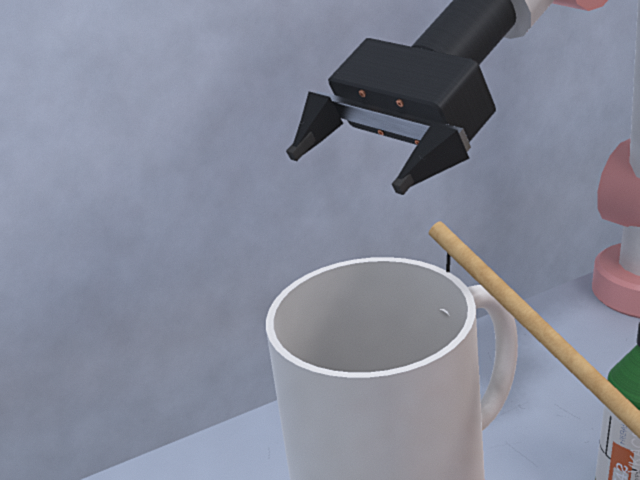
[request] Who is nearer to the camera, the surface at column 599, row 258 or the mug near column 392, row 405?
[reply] The mug near column 392, row 405, I think.
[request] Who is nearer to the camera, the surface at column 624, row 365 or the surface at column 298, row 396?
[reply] The surface at column 298, row 396, I think.
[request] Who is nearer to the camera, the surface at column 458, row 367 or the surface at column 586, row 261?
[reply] The surface at column 458, row 367, I think.
